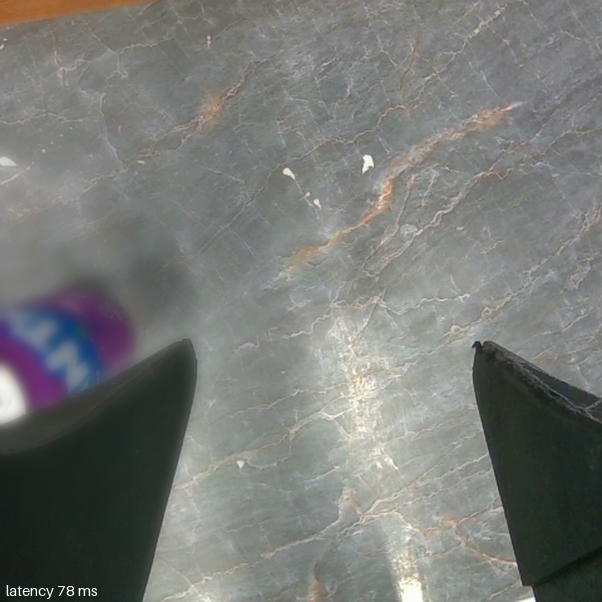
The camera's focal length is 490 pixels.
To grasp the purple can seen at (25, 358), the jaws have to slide left.
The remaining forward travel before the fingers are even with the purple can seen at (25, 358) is 2.3 cm.
